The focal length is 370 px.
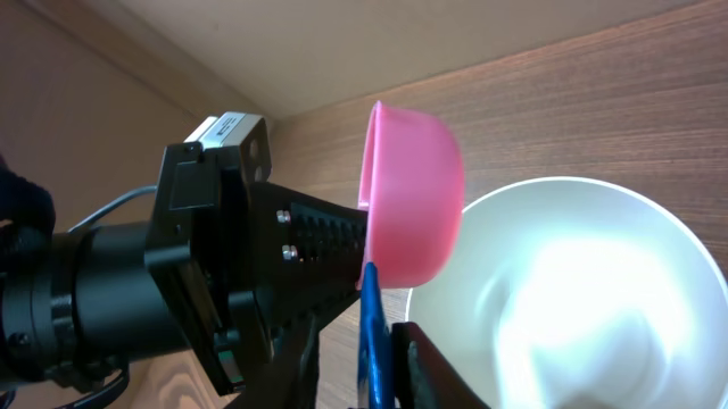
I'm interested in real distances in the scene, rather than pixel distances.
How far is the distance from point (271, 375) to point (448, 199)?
0.086 meters

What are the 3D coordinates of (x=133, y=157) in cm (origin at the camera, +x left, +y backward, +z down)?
(46.0, -74.3, -9.4)

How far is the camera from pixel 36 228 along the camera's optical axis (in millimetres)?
140

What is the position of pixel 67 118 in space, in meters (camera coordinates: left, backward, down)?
(0.541, -0.675, -0.158)

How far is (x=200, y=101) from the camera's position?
2.706 feet

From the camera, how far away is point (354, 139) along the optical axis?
0.635 m

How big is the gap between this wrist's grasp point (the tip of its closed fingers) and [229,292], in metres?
0.056

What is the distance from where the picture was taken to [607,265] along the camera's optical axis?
241mm

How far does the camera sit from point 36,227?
0.140 metres

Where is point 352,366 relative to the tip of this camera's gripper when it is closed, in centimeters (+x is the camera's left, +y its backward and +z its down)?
(0.9, -31.3, 14.6)

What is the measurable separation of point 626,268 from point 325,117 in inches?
24.17

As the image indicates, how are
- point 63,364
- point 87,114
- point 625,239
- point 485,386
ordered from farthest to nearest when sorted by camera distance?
point 87,114 → point 485,386 → point 625,239 → point 63,364

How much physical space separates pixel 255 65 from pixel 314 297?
0.700 m

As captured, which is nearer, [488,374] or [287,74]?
[488,374]

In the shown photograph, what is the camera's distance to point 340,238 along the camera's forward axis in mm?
161

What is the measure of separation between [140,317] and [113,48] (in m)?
0.799

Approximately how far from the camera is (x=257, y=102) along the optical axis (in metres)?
0.892

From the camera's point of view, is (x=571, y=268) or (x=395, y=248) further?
(x=571, y=268)

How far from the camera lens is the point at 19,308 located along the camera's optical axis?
0.122 meters

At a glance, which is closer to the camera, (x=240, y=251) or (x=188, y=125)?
(x=240, y=251)

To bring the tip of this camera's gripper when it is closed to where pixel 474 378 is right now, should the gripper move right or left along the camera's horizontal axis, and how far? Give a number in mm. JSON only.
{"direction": "right", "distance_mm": 81}

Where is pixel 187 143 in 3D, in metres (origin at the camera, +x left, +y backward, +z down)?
(0.069, -0.146, -0.024)

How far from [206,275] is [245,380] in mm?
63

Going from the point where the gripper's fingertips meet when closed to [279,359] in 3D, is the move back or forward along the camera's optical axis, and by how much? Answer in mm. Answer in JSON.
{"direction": "back", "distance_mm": 24}

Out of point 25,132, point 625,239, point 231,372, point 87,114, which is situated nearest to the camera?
point 231,372

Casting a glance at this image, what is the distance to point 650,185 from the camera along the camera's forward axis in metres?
0.287

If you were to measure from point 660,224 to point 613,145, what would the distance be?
165mm
